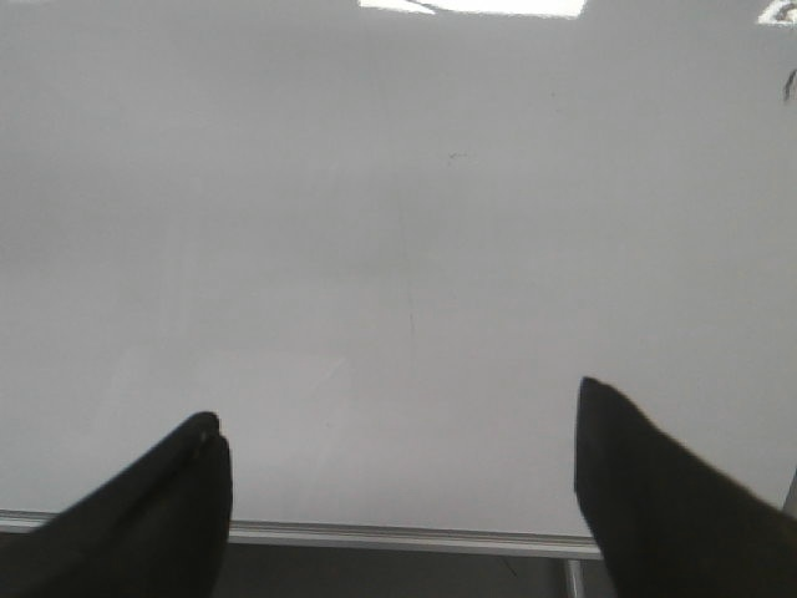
By how much should the gripper move forward to bring its tips level with the whiteboard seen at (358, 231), in cm? Format: JSON
Answer: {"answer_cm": 21.9}
The whiteboard: left or right of the hand? Format: JSON
Answer: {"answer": "left"}
